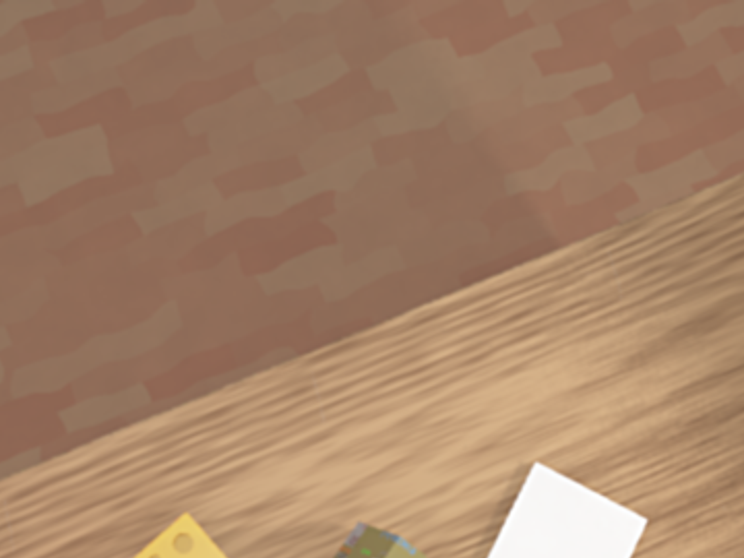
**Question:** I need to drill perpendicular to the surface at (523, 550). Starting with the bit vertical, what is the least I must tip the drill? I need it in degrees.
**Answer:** 0 deg

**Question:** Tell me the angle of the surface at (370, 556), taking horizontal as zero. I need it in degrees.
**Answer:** 66 deg

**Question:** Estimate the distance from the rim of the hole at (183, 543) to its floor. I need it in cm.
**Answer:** 1.2 centimetres

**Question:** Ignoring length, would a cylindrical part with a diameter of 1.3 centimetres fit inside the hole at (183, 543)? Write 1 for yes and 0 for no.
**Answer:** 1

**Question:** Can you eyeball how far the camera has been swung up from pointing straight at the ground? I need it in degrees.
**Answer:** 17 deg

